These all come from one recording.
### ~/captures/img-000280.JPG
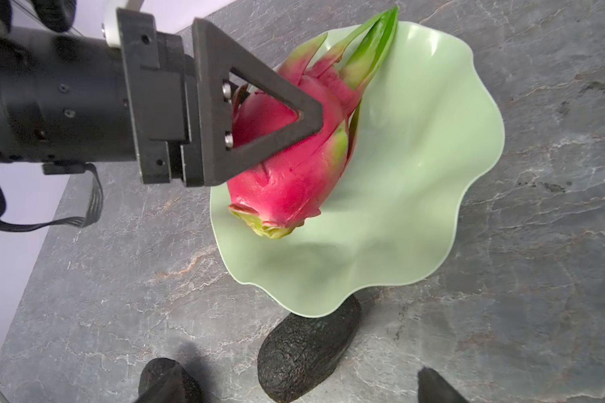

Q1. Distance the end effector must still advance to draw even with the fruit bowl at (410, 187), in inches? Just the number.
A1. 5.9

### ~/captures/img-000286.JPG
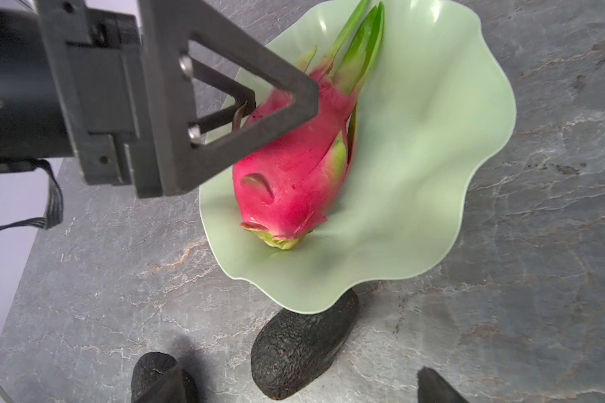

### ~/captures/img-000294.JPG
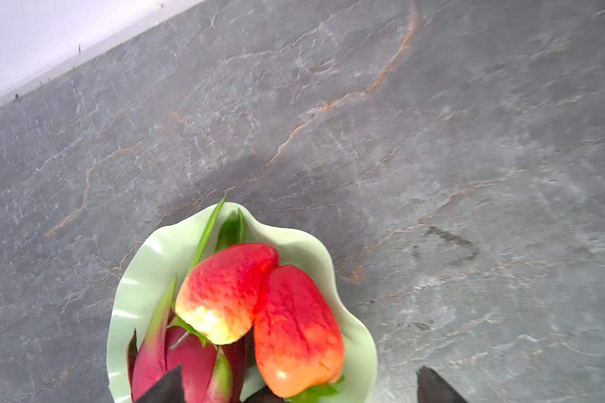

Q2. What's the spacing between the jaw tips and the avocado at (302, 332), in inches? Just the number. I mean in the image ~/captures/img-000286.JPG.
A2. 3.3

